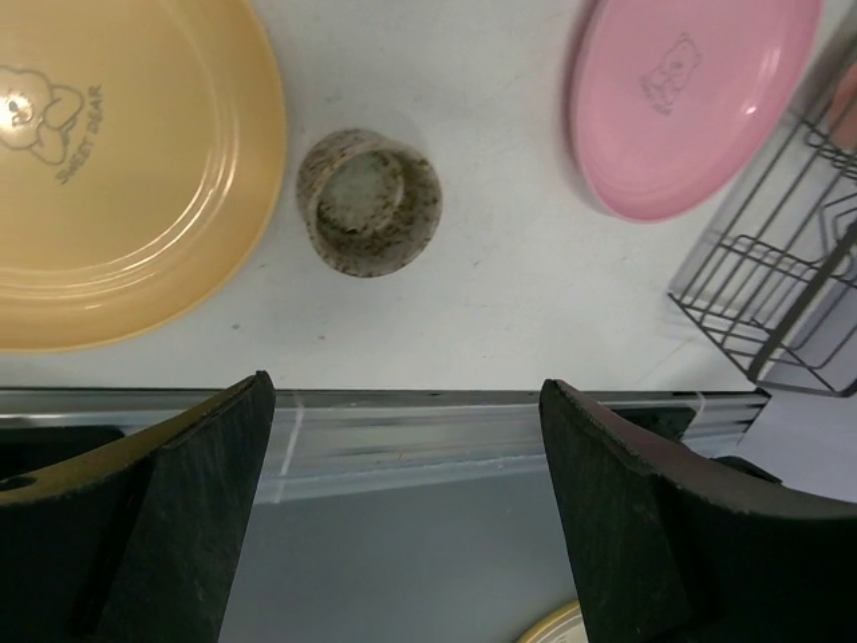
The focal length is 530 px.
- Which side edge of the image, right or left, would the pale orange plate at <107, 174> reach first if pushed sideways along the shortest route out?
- left
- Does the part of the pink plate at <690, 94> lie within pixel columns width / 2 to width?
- yes
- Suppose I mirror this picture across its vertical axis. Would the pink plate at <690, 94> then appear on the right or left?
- left
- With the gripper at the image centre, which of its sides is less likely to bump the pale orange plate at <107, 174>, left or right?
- right
